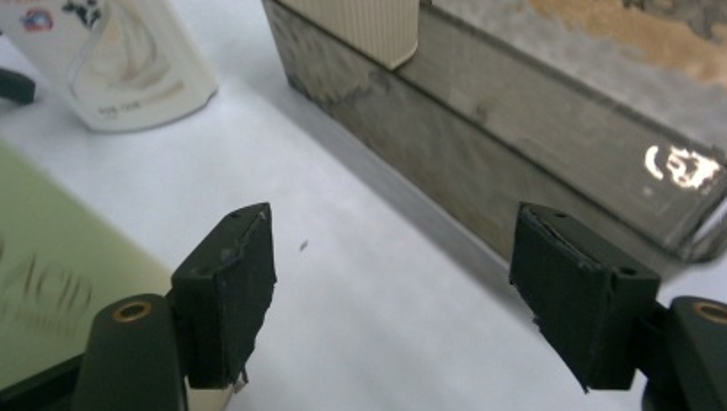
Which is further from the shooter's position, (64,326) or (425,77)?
(425,77)

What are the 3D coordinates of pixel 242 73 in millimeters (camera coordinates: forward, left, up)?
(307, 96, 105)

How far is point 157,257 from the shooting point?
226 millimetres

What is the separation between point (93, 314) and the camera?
0.10m

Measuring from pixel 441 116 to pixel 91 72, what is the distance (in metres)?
0.22

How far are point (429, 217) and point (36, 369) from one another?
18.1cm

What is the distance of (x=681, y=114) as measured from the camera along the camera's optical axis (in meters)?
0.23

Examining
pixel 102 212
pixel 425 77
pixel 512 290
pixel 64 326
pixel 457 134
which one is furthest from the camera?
pixel 425 77

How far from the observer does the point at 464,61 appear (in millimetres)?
293

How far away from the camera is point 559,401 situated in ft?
0.56

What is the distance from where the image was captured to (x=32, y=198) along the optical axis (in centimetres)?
8.8

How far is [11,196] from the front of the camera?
83 millimetres

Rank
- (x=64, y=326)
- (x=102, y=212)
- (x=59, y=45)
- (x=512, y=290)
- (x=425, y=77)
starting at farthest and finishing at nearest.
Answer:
(x=425, y=77)
(x=102, y=212)
(x=59, y=45)
(x=512, y=290)
(x=64, y=326)

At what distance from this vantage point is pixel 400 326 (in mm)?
194

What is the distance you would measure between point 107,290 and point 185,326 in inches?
2.10

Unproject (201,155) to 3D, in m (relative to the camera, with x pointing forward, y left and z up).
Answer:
(0.265, 0.112, 0.034)

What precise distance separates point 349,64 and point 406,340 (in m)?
0.14

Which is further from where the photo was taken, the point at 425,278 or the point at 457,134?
the point at 425,278

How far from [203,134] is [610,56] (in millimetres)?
278

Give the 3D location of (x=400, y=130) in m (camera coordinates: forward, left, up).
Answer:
(0.204, -0.020, 0.039)

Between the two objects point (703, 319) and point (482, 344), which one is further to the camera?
point (482, 344)

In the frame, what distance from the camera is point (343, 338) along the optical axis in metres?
0.19

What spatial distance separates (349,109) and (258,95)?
9.3 centimetres
